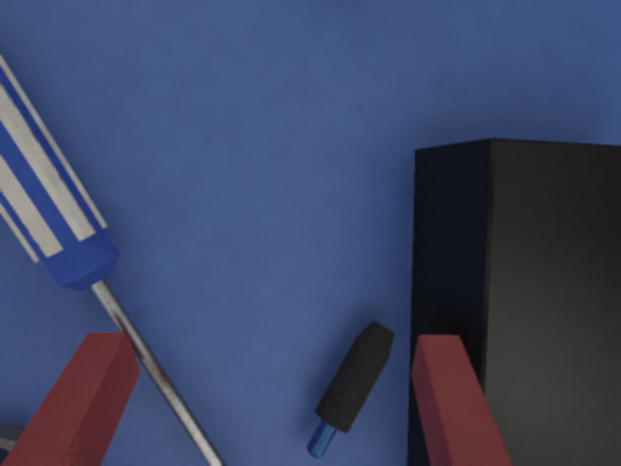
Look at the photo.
Between the spot at pixel (342,369) and the spot at pixel (536,272), what's the distance?
[1] 61 mm [2] 32 mm
1
Determine whether the screwdriver at pixel (70,234) is positioned at a distance of less than 40 mm from the camera.
[1] Yes [2] No
2
How much distance separates the camera from the spot at pixel (546,20)?
[1] 74 mm [2] 36 mm [3] 151 mm [4] 308 mm
3
Give me the depth of the spot at pixel (13,422).
[1] 60 mm [2] 104 mm [3] 20 mm [4] 35 mm
2
Can you tell how far the box at pixel (525,290) is from the camera?
[1] 80 mm [2] 57 mm [3] 113 mm [4] 40 mm
3
Is the plug at pixel (351,385) in excess of 83 mm from the lens?
[1] Yes [2] No
1
